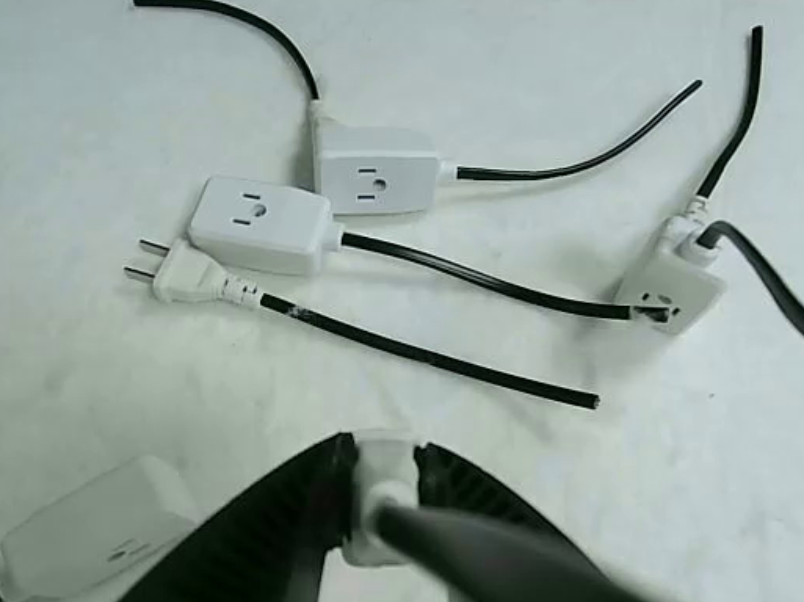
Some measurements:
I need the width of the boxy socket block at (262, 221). Approx. 3.3 cm
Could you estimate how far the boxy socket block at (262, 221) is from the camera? Approx. 26.5 cm
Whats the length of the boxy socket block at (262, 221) Approx. 5.5 cm
